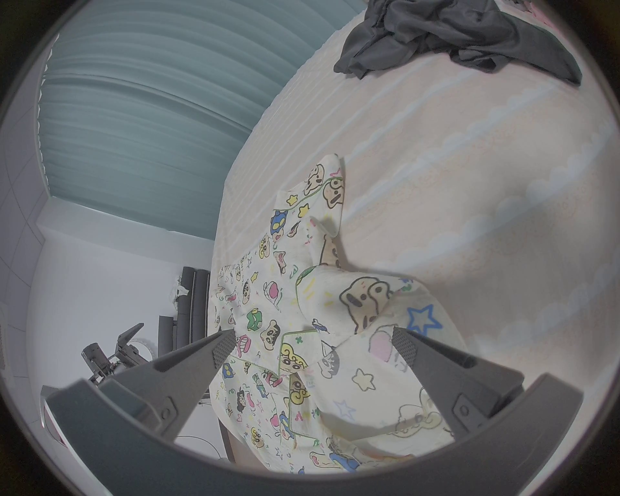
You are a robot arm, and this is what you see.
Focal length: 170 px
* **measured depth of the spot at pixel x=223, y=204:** 87.6 cm
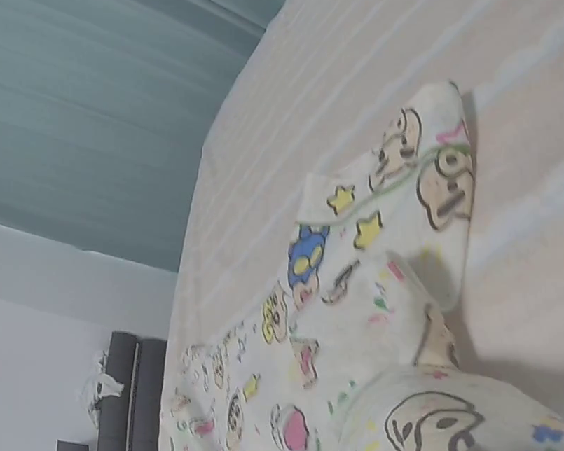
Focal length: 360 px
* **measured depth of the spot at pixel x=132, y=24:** 129.0 cm
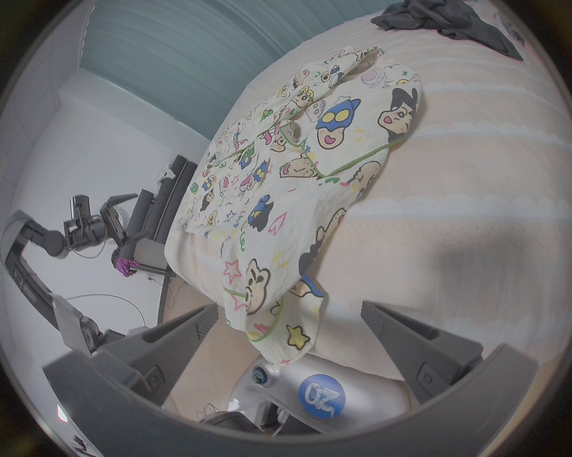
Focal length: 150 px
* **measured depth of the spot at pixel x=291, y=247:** 11.4 cm
